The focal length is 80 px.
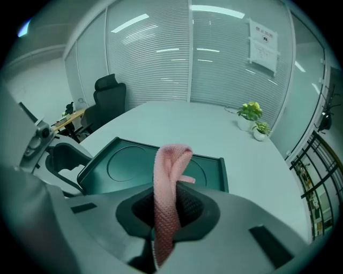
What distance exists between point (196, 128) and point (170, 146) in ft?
0.910

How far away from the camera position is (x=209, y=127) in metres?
0.357

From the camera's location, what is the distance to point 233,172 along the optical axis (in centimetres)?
17.9

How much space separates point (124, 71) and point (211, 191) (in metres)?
1.218

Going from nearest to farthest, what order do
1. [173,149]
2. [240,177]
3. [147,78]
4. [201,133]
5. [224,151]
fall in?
1. [173,149]
2. [240,177]
3. [224,151]
4. [201,133]
5. [147,78]

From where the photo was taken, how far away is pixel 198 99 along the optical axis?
72.6cm

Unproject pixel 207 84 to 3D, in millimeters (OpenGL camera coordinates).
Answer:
(325, 502, -620)

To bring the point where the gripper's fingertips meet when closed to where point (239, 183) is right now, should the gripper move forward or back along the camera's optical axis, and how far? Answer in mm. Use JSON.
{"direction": "forward", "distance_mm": 45}

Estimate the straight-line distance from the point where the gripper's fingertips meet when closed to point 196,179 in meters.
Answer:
0.043

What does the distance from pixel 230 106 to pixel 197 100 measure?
33.8cm

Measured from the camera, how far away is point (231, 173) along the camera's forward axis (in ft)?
0.582

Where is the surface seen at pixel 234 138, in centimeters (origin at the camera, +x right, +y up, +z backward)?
(27.0, 0.6, -29.2)

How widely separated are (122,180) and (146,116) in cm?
42.8

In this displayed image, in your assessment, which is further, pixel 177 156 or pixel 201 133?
pixel 201 133

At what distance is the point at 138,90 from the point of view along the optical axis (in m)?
0.812

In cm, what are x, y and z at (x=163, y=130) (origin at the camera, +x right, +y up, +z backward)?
(-3.6, 4.0, -34.2)

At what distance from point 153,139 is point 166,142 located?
0.050m

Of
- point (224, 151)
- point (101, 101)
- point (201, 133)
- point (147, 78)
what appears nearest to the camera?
point (224, 151)

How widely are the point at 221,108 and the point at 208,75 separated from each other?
32.0 cm

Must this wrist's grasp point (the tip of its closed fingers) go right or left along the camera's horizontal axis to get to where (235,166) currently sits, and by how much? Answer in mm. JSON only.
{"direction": "right", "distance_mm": 192}

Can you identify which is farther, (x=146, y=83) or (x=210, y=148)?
(x=146, y=83)

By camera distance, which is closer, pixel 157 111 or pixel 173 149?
pixel 173 149

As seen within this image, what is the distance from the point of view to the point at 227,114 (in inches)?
20.30

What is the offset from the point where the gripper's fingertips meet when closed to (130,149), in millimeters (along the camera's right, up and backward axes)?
(-79, 31, -52)

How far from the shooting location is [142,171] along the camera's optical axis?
4.83 inches

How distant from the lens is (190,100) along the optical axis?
2.489ft

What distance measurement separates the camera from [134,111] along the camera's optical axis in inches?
22.62
